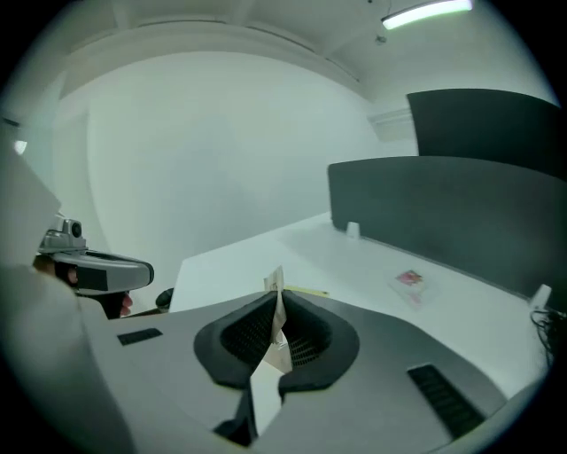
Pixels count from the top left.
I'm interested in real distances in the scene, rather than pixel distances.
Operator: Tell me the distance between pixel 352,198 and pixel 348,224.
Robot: They're about 97 mm apart.
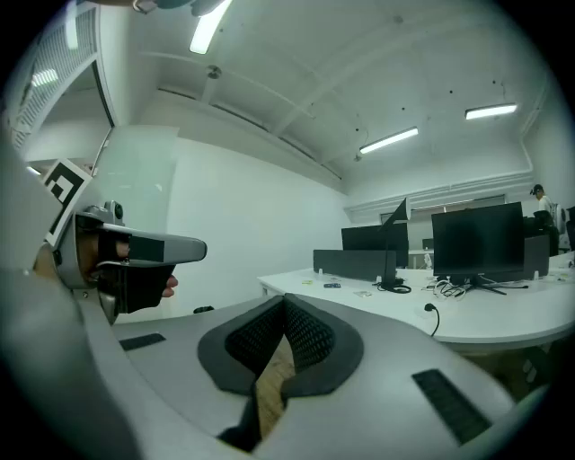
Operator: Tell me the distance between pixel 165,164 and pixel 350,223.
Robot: They're about 4588 mm apart.
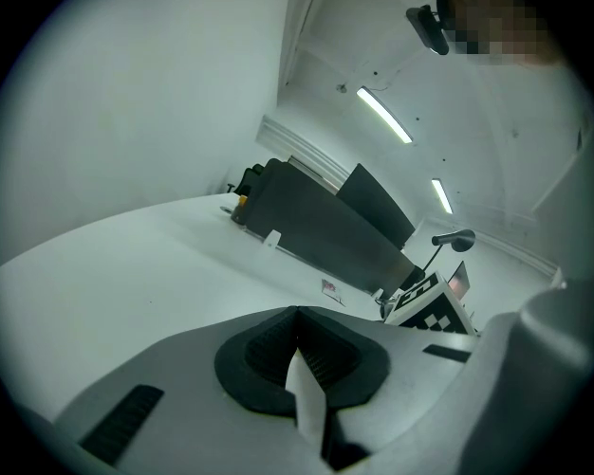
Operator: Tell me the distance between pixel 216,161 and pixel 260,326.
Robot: They're about 2303 mm apart.
